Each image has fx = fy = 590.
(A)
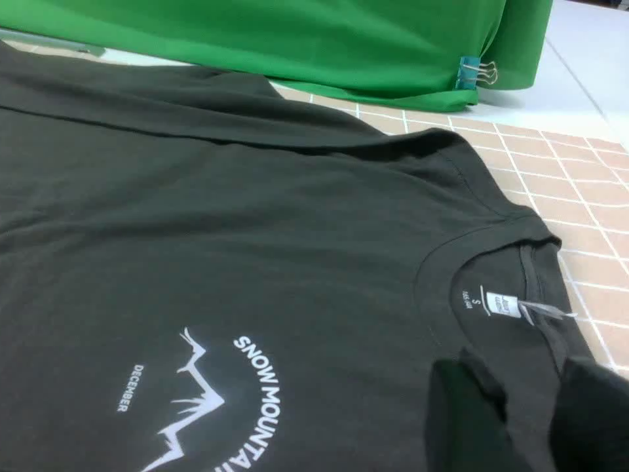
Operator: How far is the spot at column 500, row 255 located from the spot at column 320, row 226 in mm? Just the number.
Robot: 126
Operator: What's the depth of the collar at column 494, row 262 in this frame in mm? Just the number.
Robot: 409
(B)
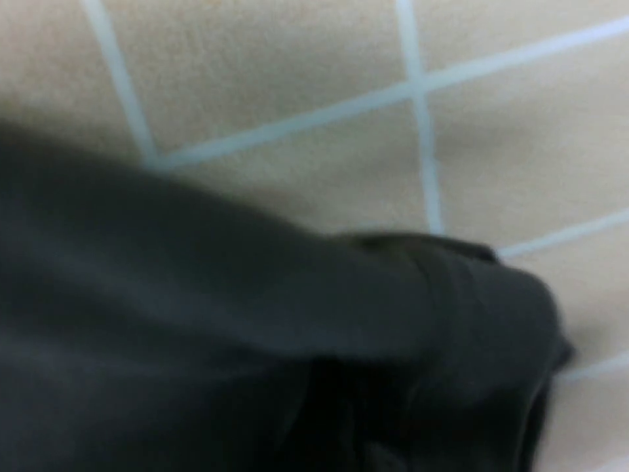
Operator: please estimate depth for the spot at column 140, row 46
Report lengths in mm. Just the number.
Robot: 90
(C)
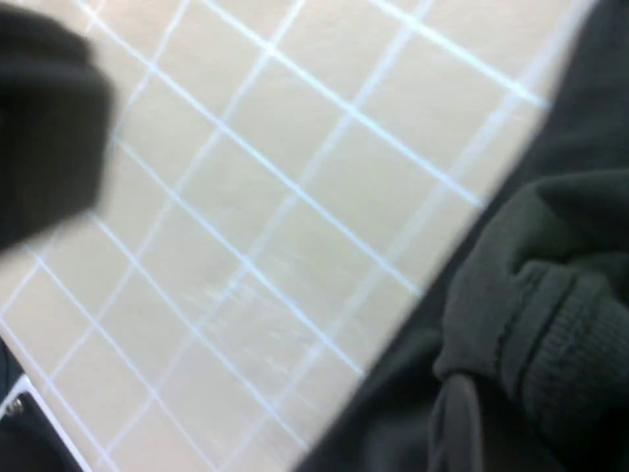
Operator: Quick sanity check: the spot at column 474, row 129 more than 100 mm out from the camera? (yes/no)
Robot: Yes
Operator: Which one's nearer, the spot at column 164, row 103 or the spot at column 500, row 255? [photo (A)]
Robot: spot at column 500, row 255
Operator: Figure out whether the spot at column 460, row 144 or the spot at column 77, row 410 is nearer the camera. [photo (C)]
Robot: spot at column 460, row 144
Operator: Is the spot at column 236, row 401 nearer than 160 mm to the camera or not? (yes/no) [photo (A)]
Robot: No
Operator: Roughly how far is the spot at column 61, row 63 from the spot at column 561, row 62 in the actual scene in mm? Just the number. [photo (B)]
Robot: 82
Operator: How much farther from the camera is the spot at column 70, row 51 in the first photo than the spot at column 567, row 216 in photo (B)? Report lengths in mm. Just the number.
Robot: 506
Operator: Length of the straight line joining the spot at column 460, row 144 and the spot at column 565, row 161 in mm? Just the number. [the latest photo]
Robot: 35
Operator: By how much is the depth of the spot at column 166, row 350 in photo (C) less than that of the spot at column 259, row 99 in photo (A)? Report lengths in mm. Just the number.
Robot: 283
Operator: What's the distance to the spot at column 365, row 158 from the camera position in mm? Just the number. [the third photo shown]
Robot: 226
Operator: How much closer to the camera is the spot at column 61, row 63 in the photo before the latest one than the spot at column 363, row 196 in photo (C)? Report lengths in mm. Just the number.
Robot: 136
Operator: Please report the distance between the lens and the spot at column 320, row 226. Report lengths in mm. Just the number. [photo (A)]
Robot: 420
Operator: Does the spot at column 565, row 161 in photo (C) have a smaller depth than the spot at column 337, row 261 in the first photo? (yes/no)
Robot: Yes
